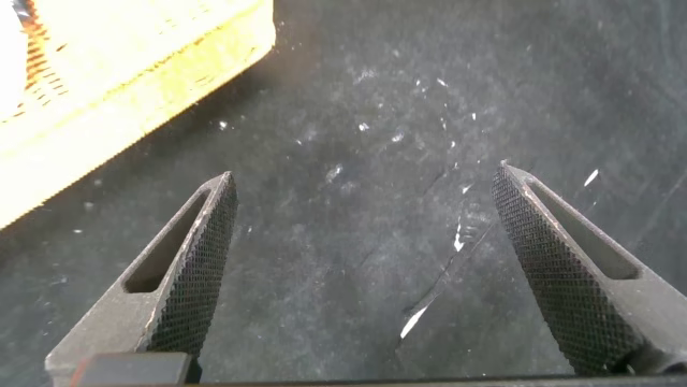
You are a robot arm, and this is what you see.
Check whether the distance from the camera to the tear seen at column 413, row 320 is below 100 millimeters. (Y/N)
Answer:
N.
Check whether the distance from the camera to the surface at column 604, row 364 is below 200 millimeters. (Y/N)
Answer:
Y.
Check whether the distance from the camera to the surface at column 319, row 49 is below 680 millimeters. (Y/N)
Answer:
Y.
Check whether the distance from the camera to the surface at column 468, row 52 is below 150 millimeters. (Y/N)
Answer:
N.
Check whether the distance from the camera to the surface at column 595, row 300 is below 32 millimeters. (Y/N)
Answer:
N.
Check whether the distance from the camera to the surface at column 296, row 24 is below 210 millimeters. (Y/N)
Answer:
N.
